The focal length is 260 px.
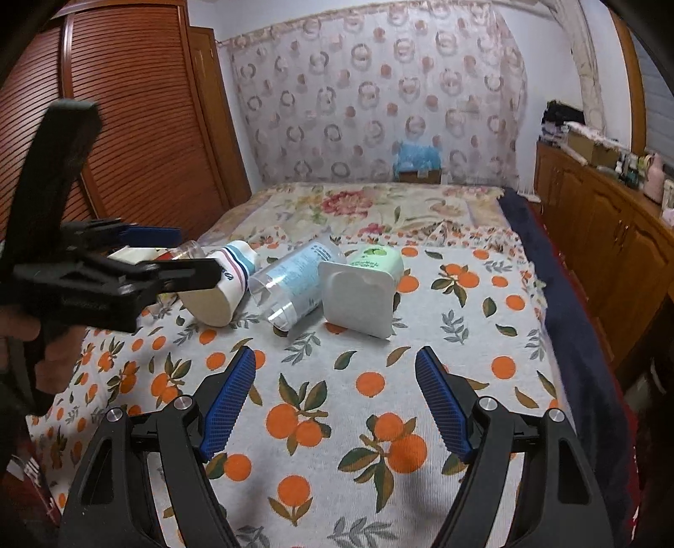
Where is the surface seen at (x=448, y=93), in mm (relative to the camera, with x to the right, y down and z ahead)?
(816, -1374, 1368)

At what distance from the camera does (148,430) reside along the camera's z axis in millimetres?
55

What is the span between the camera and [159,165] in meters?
0.867

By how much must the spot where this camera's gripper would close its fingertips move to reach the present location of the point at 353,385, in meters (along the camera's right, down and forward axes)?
(0.012, 0.038, 0.052)

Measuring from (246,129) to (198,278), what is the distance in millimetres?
2386

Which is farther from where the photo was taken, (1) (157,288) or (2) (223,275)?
(2) (223,275)

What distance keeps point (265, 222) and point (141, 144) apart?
693 mm

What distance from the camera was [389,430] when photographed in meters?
0.149

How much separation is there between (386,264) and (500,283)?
5.27 inches

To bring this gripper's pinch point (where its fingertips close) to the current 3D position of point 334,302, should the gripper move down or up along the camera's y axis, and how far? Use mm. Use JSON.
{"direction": "up", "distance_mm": 21}

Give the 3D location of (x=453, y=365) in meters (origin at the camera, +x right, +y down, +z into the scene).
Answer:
(0.090, 0.062, 0.177)

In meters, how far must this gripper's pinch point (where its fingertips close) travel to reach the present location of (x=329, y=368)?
0.073

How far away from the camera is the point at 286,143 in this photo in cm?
195.8

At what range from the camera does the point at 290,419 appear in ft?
0.544

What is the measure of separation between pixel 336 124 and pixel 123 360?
207.0 centimetres

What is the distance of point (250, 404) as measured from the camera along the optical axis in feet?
0.585

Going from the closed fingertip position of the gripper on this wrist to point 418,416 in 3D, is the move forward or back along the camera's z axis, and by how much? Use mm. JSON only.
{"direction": "forward", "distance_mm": 23}

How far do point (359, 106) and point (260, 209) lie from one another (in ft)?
3.987

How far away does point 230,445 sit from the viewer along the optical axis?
151 mm

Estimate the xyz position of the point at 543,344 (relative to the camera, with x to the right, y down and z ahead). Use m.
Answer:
(0.181, 0.053, 0.167)

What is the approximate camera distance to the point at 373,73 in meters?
1.431

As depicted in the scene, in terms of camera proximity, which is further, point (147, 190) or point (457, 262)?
point (147, 190)

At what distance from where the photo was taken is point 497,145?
1.441m

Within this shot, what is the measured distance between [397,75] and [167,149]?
5.267ft

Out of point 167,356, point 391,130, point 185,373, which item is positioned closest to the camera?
point 185,373

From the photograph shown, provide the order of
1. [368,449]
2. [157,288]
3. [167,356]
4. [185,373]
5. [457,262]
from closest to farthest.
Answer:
[157,288], [368,449], [185,373], [167,356], [457,262]

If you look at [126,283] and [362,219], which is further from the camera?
[362,219]
